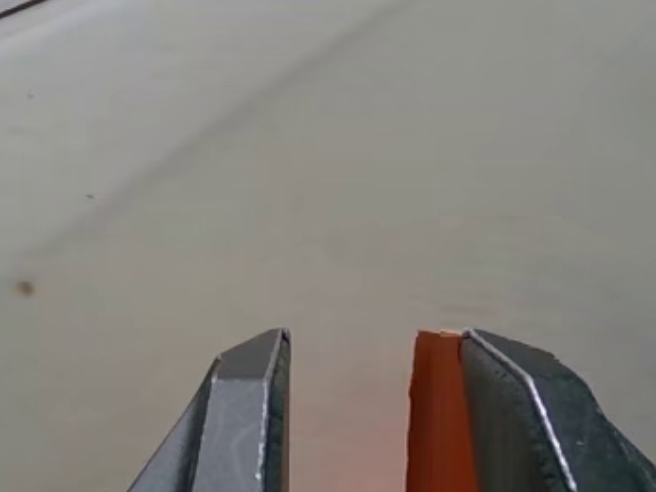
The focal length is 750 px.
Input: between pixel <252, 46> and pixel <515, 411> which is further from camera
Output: pixel <252, 46>
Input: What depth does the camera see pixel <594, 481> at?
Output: Pixel <594, 481> sits about 0.065 m away.
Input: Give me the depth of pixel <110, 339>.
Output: That's 0.141 m.
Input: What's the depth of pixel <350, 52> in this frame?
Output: Somewhere near 0.235 m.
